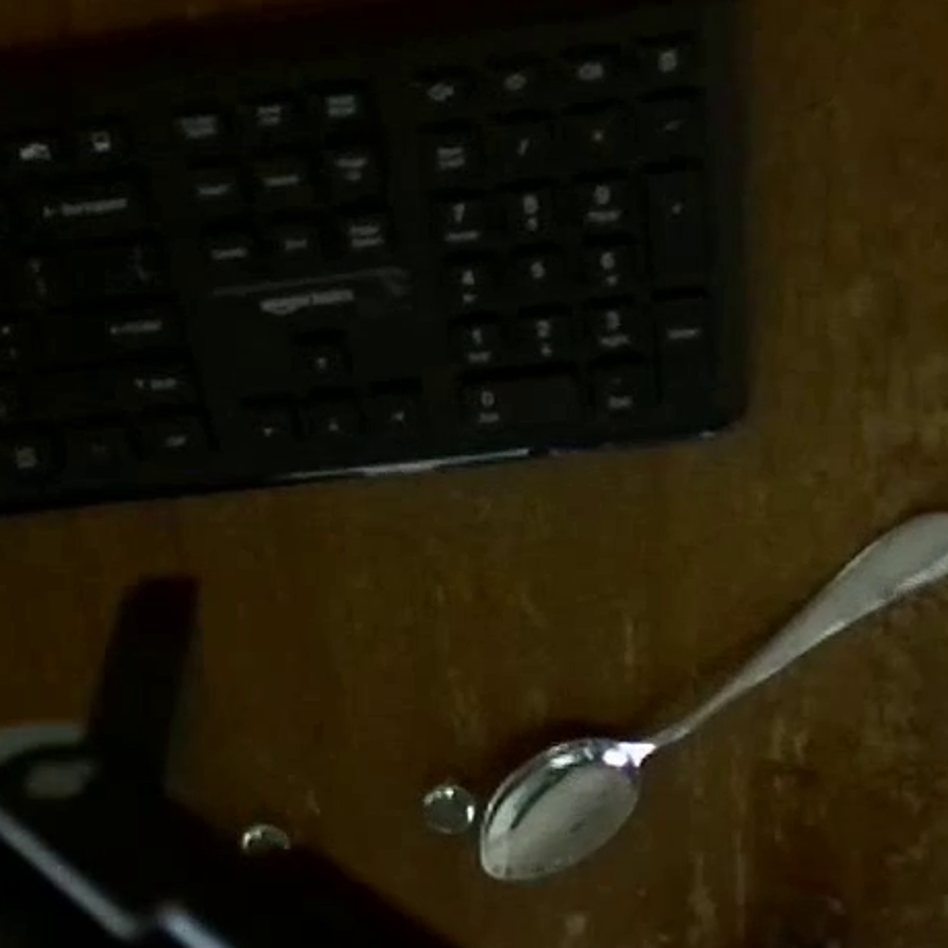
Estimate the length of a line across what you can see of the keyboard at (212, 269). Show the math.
Actual size ~ 13.4 cm
Endpoints: (175, 30), (247, 484)
Apparent size = sqrt((247 - 175)**2 + (484 - 30)**2) = 460 px
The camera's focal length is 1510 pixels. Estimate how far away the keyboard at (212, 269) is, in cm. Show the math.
Depth = focal length * actual size / apparent size = 1510 * 13.4 / 460 = 44.0 cm
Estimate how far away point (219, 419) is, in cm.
44.9
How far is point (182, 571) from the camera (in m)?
0.496
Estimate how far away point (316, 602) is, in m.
0.496
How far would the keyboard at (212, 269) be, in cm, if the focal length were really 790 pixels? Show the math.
Depth = focal length * actual size / apparent size = 790 * 13.4 / 460 = 23.0 cm
